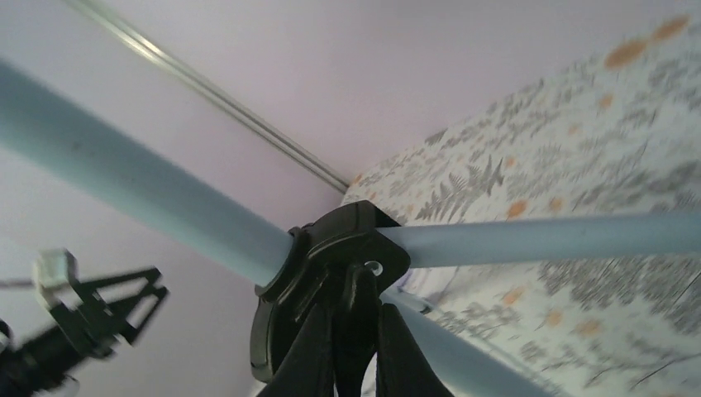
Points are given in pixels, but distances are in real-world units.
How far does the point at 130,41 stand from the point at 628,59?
2.855 ft

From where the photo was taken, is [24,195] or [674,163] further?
[24,195]

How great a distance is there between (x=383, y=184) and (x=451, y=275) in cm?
33.4

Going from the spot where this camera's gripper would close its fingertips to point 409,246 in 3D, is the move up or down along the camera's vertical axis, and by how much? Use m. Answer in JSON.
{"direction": "up", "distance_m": 0.020}

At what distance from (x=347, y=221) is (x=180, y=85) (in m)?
0.82

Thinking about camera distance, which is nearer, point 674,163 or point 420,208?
point 674,163

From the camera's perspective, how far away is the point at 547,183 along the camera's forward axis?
378 millimetres

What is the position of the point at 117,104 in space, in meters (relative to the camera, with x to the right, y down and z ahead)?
(-0.477, -0.197, 0.716)

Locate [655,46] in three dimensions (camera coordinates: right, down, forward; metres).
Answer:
(0.313, -0.160, 0.363)

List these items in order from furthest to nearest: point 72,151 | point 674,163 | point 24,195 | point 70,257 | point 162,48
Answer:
point 162,48
point 24,195
point 70,257
point 674,163
point 72,151

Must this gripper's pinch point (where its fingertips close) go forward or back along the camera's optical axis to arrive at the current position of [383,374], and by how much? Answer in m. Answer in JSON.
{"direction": "back", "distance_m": 0.032}

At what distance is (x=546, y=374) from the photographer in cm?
27.1

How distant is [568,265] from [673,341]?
3.64 inches

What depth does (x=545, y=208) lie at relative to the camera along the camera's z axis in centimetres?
36.2

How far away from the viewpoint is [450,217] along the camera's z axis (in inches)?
18.96

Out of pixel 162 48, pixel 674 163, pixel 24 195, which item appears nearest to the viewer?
pixel 674 163

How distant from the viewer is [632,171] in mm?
307

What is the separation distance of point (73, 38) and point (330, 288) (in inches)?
34.72

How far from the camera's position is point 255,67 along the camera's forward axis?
0.70 meters

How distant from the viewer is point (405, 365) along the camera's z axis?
2.45 inches

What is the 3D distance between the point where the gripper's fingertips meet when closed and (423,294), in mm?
365

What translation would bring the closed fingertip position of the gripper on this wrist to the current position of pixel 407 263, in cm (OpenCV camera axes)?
(1.5, -1.5, 1.1)

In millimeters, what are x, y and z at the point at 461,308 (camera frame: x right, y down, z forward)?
(117, 114, 378)

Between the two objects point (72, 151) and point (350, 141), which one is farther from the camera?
point (350, 141)

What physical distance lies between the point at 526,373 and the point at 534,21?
397mm

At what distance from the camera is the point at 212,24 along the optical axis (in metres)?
0.65

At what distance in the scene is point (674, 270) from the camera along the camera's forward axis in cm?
24.3
